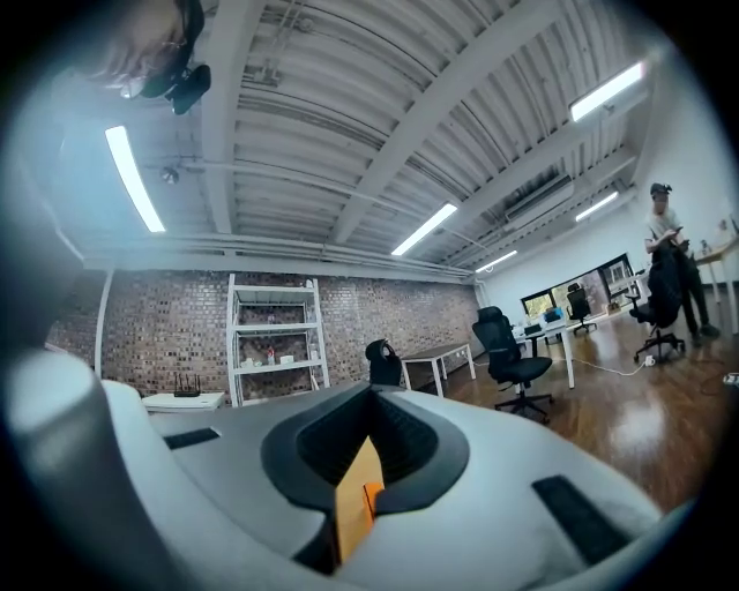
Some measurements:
What is the distance between the camera and the point at (x=241, y=396)? Answer: ~1.56 m
What's the front-to-back distance from the point at (x=392, y=232) to the point at (x=457, y=257), relative to the camera? Answer: ~1.11 m
distance from camera to the point at (x=282, y=390)? Answer: ~1.87 m
Which of these two is further from the camera: the point at (x=366, y=270), the point at (x=402, y=194)? Answer: The point at (x=366, y=270)
